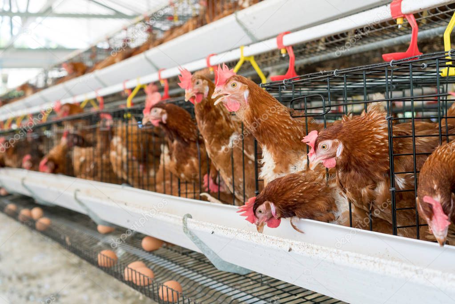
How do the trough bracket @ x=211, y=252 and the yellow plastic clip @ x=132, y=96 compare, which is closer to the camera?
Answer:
the trough bracket
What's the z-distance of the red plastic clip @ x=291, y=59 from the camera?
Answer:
Roughly 117.6 centimetres.
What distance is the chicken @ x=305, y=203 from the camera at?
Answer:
106.2 centimetres or so.
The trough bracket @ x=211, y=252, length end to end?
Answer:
Best guess, 16.6 centimetres.
